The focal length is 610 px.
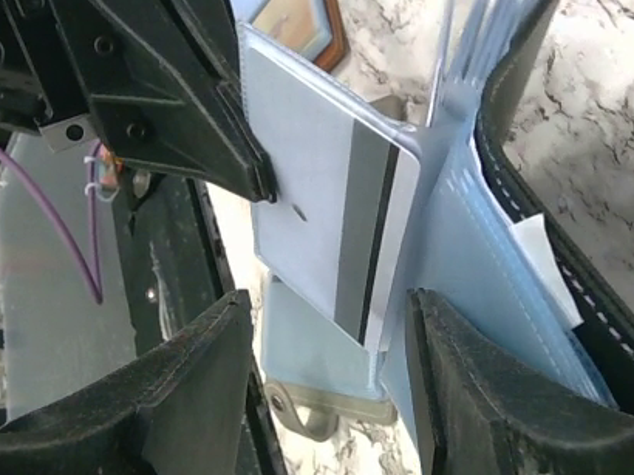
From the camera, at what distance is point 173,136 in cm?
20.0

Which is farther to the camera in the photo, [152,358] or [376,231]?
[376,231]

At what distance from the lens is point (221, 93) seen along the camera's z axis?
17.1 cm

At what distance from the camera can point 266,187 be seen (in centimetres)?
16.6

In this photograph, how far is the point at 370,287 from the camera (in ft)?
0.529

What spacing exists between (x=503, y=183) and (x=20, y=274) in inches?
32.96

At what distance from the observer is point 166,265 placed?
0.489 metres

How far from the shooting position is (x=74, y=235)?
0.675 metres

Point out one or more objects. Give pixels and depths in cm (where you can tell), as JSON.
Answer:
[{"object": "pale silvery credit card", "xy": [320, 205], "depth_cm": 15.7}, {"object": "black cover", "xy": [495, 115]}]

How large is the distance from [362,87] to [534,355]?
0.239 metres

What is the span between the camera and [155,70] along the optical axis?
0.184 meters

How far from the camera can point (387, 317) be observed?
16.5cm

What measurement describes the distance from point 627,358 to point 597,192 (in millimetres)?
133

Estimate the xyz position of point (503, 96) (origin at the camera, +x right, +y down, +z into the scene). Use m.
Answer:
(0.043, -0.033, 0.137)

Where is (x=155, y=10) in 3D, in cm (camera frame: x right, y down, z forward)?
(-4.7, -6.6, 17.7)

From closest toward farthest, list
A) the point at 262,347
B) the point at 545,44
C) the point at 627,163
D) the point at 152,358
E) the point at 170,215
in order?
the point at 152,358 → the point at 627,163 → the point at 545,44 → the point at 262,347 → the point at 170,215

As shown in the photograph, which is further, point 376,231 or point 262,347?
point 262,347

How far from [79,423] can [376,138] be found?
79 millimetres
